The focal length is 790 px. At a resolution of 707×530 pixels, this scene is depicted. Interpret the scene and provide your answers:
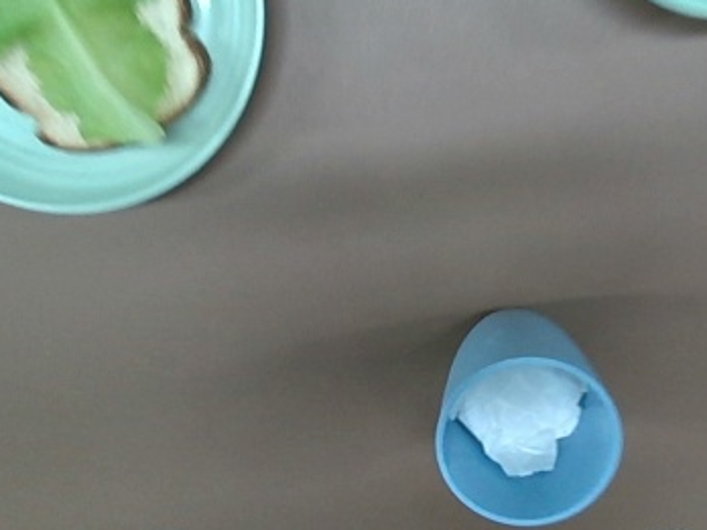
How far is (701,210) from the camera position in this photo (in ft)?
1.288

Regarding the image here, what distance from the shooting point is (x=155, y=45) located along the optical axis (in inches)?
15.01

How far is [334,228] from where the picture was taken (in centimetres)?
42.0

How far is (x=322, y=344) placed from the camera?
0.438 metres

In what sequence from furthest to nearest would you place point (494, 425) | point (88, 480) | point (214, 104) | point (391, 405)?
point (88, 480)
point (391, 405)
point (214, 104)
point (494, 425)

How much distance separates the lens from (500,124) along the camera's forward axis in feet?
1.295

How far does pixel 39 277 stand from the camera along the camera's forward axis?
447 millimetres

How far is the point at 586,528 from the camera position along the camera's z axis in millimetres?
449

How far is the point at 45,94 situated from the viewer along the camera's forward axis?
385 mm

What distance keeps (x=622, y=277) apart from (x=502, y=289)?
0.213 ft

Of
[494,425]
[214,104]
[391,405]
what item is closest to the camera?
[494,425]

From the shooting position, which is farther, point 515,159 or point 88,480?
point 88,480

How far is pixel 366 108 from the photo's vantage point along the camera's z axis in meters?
0.402

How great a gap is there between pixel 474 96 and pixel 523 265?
92mm

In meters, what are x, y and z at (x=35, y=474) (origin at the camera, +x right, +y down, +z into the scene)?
(-0.179, 0.119, 0.480)

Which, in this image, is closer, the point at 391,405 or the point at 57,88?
the point at 57,88

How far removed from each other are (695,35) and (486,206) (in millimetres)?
136

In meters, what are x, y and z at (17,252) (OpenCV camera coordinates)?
(-0.175, -0.007, 0.445)

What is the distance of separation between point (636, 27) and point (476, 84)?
0.278ft

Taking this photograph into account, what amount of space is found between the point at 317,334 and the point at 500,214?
0.119 m

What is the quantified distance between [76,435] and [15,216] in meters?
0.127

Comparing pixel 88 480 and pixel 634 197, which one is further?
pixel 88 480

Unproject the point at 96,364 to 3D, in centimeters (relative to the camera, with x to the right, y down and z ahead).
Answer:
(-13.9, 5.4, 45.7)
